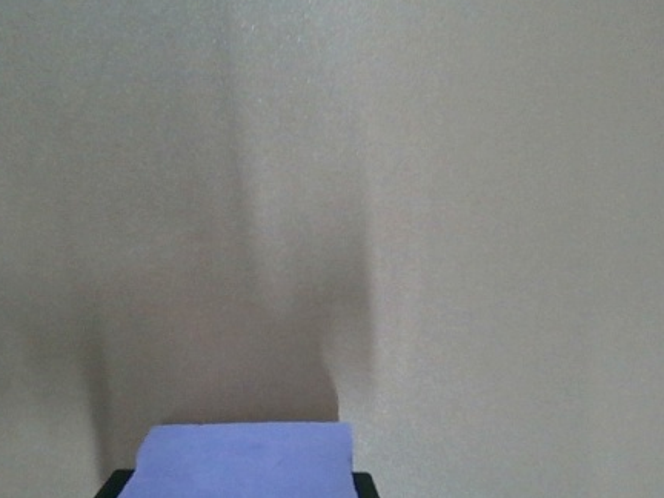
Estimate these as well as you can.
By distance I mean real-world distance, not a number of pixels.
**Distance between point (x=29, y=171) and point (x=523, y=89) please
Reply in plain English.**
My estimate is 0.146 m.

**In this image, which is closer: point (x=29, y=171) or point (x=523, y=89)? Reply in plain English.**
Closer: point (x=29, y=171)

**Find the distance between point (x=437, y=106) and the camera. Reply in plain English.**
Maybe 0.183 m.

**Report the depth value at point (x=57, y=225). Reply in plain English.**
The camera is 0.165 m from point (x=57, y=225).

